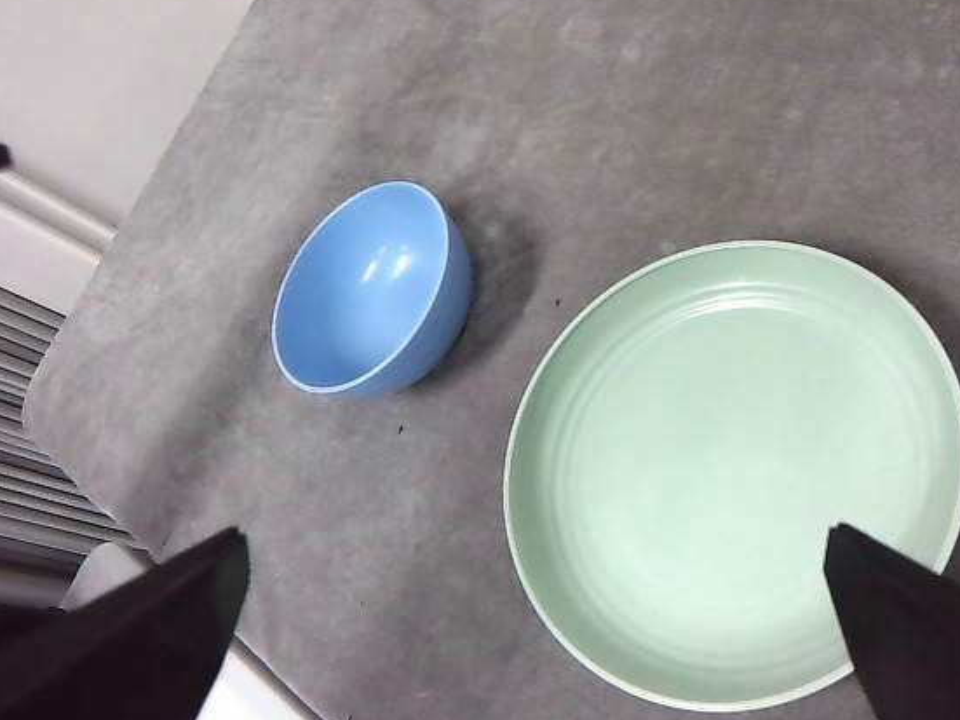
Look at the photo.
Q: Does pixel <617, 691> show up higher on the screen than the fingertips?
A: no
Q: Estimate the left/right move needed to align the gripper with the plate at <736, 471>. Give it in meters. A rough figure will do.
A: 0.09 to the right
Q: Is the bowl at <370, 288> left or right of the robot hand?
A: left
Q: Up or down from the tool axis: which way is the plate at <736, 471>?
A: down
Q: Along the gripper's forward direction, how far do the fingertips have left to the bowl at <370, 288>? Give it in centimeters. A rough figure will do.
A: 39
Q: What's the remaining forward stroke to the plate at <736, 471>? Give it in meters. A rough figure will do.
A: 0.20
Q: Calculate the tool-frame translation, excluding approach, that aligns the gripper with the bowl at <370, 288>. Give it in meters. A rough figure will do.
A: 0.11 to the left, 0.07 down
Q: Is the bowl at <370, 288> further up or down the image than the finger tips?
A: up
